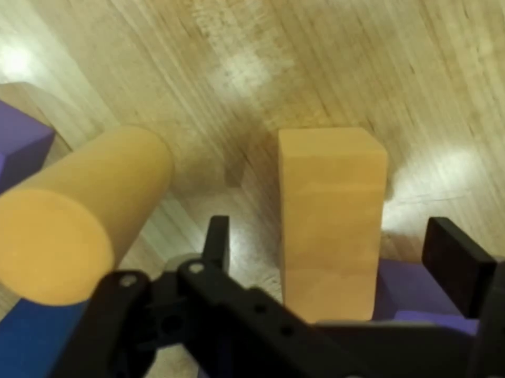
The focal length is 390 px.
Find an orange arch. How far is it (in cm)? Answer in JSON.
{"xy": [333, 226], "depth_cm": 14.6}
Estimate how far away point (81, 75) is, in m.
0.167
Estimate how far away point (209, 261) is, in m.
0.120
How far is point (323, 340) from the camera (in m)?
0.078
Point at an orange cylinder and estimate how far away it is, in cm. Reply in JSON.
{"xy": [77, 220], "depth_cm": 10.5}
